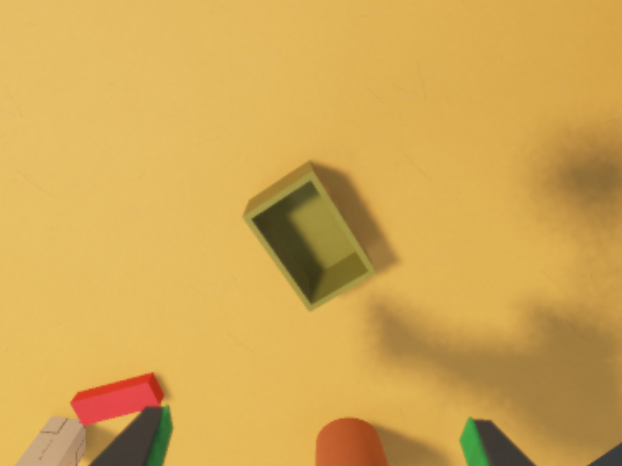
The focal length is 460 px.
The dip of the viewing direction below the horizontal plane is 74 degrees.
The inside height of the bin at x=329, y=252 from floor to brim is 39 millimetres.
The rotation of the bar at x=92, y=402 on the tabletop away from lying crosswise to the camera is 16 degrees.
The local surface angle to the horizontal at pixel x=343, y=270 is 90 degrees.
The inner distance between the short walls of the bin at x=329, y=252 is 61 millimetres.
